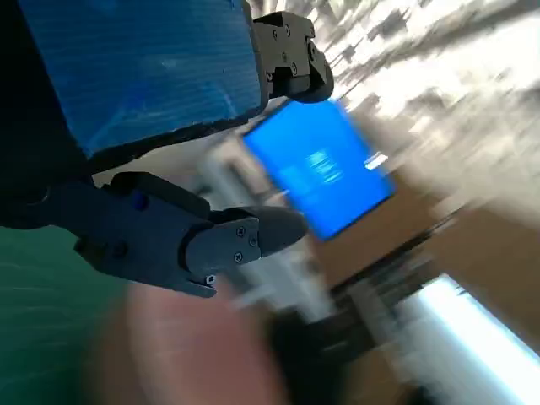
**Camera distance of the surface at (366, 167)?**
4.3 ft

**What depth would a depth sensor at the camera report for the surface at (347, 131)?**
4.2 ft

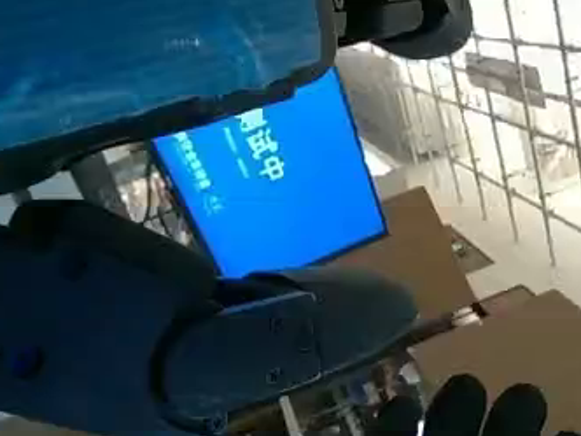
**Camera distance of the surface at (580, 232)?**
13.3 ft

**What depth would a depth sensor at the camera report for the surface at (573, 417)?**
9.0 ft

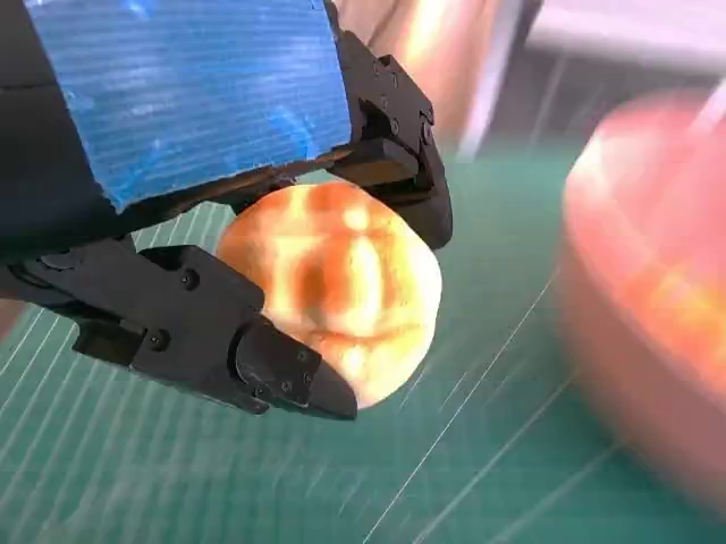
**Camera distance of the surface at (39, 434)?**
0.6 ft

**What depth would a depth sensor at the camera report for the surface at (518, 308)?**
0.8 ft

